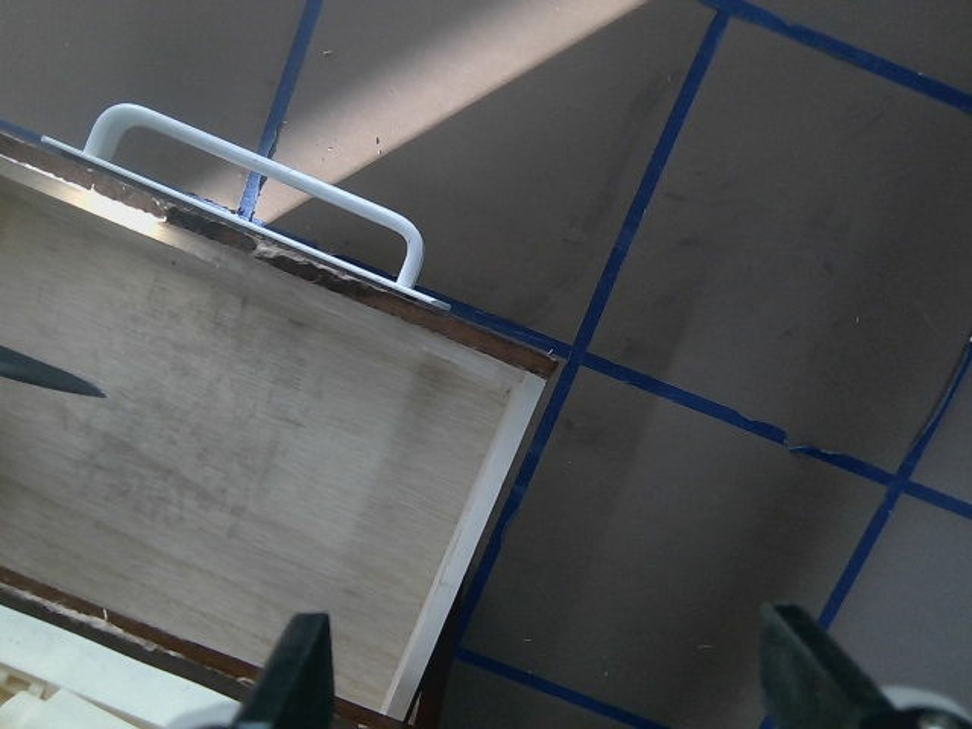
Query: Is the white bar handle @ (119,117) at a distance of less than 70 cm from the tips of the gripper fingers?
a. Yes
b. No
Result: a
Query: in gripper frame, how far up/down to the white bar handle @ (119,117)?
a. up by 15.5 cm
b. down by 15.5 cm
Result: a
